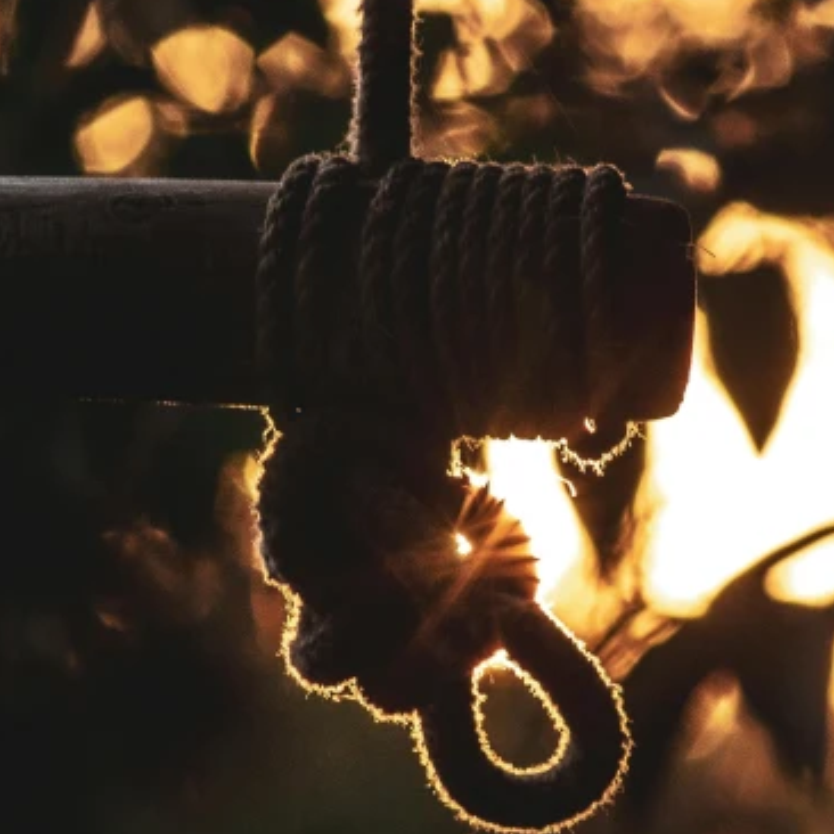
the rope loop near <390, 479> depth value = 46 cm.
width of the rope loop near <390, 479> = 6 cm.
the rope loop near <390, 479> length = 12 cm.
